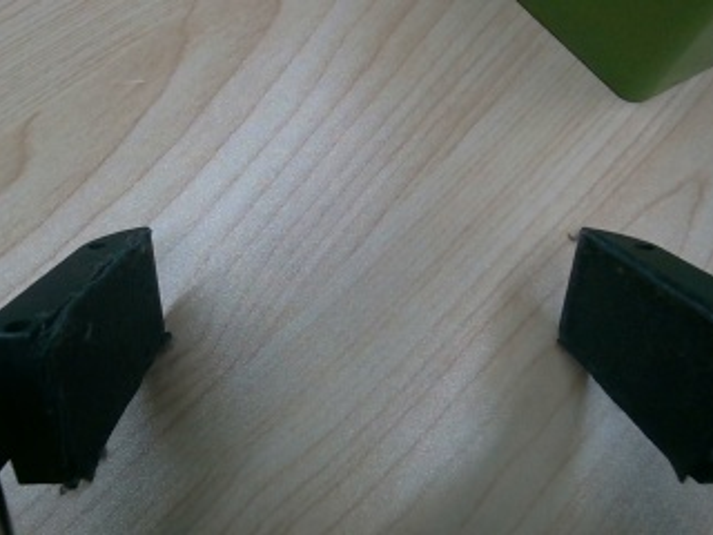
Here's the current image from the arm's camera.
Order the spot at (x=143, y=433) and the spot at (x=96, y=192) by distance to the camera: which is closest?
the spot at (x=143, y=433)
Farther one, the spot at (x=609, y=36) or the spot at (x=215, y=478)?
the spot at (x=609, y=36)
I'd like the distance from the camera to the spot at (x=76, y=123). Use cm.
12.4 centimetres
From where this photo was taken, how far away is the spot at (x=134, y=70) (cm)?
13.3 centimetres
How long would a straight line from the spot at (x=121, y=224) to the spot at (x=215, y=478) be (cm)?
6.3 centimetres
Could you estimate how far the spot at (x=121, y=224) is from the camera (cm)?
11.3 centimetres
